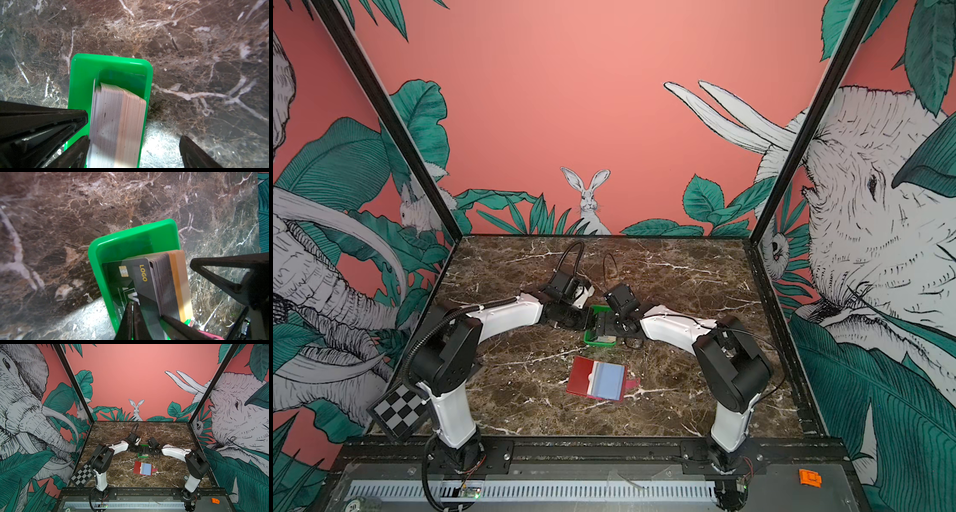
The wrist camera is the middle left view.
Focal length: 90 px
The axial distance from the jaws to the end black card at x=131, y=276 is 0.4 inches.
